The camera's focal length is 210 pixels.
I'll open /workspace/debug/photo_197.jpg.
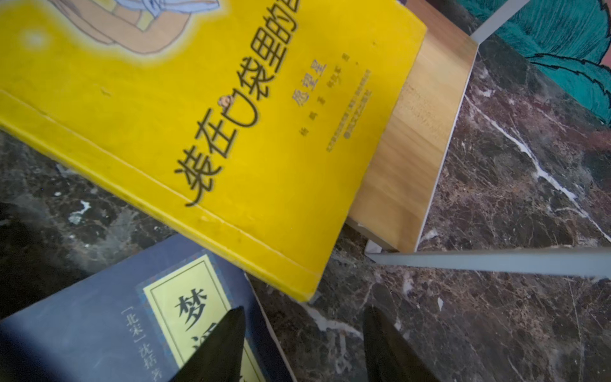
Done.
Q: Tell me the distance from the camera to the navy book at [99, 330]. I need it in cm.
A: around 9.3 centimetres
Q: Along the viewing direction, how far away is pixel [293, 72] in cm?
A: around 10.6 centimetres
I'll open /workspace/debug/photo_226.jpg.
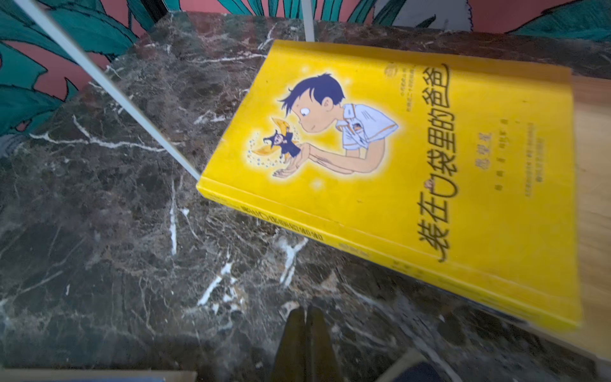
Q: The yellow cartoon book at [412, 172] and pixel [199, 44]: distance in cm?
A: around 42.4 centimetres
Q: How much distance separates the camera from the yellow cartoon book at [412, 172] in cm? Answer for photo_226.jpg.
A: around 12.8 centimetres
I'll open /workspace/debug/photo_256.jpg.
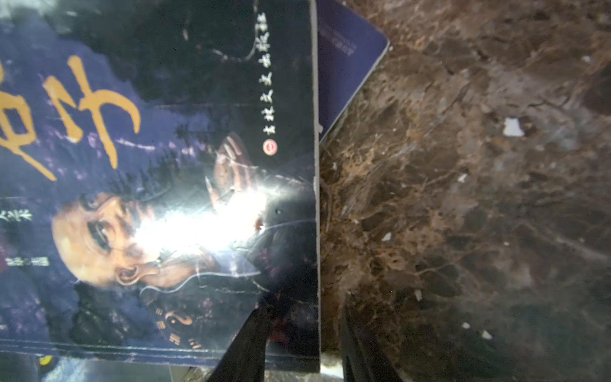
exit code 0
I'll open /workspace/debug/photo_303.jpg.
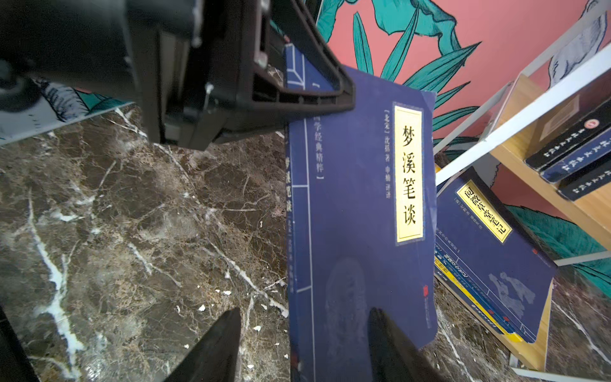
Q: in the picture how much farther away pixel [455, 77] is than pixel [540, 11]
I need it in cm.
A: around 10.8 centimetres
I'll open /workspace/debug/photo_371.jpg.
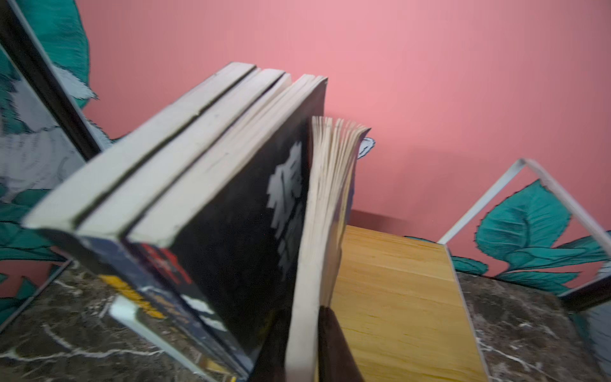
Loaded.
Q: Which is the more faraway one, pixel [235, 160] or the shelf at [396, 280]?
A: the shelf at [396, 280]
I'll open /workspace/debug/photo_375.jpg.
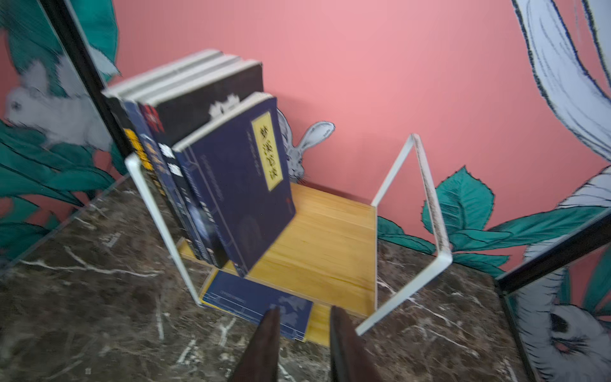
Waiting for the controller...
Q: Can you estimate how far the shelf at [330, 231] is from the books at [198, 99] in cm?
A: around 26.4 centimetres
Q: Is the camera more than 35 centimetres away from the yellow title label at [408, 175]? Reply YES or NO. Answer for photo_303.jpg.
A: NO
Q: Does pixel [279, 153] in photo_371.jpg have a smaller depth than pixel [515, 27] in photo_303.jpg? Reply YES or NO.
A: YES
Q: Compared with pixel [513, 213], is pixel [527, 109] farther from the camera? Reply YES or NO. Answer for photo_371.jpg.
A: NO
